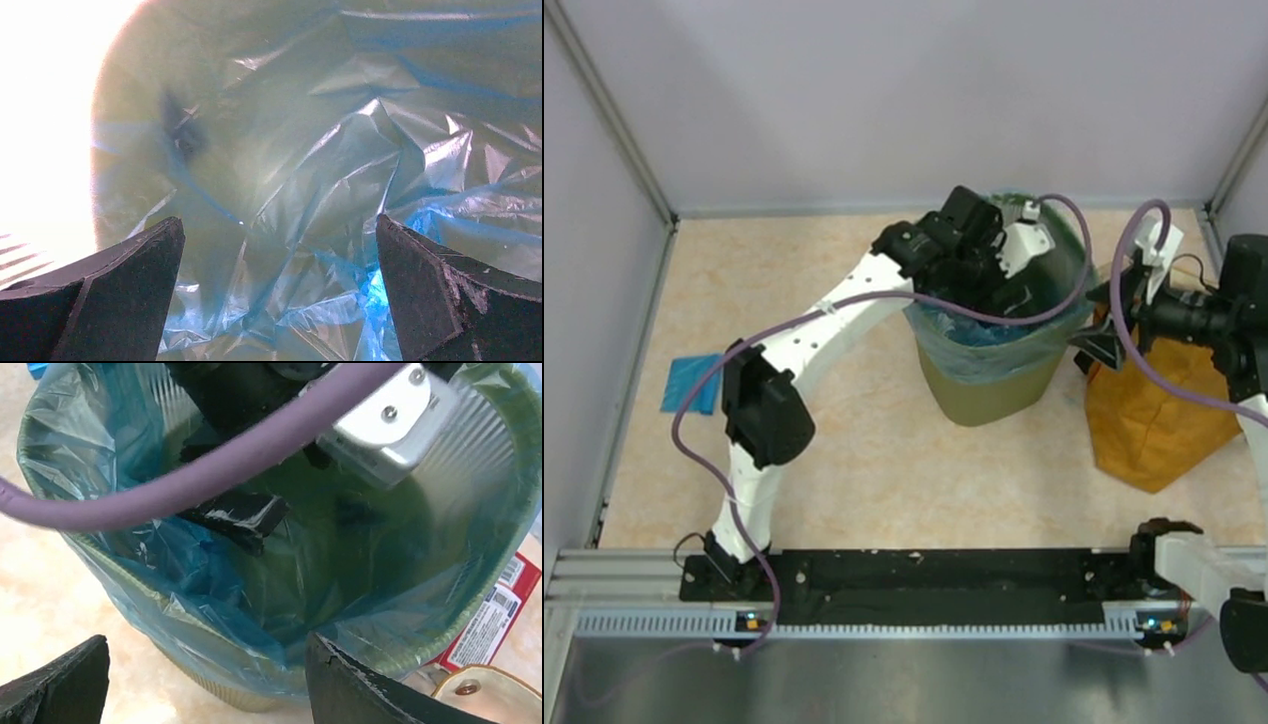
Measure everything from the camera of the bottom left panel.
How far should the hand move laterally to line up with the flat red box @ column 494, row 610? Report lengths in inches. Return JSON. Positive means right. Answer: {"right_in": 12.0}
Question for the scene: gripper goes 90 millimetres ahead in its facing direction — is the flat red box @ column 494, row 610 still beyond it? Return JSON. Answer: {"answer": true}
